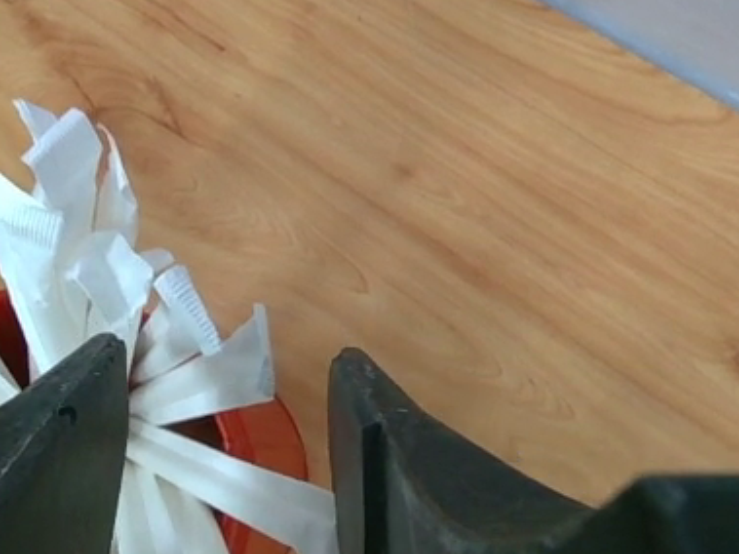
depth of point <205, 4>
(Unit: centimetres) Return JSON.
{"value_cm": 38.3}
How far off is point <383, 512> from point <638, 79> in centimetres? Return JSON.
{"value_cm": 32.5}
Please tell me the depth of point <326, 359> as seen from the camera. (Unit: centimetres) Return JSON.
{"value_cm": 34.8}
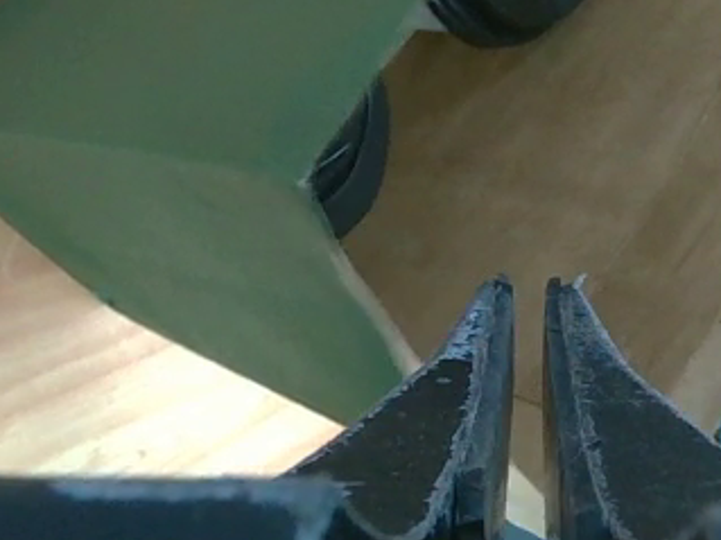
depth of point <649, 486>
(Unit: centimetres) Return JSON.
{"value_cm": 7.5}
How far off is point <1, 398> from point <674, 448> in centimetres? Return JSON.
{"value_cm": 35.0}
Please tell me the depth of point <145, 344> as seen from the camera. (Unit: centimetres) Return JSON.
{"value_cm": 41.9}
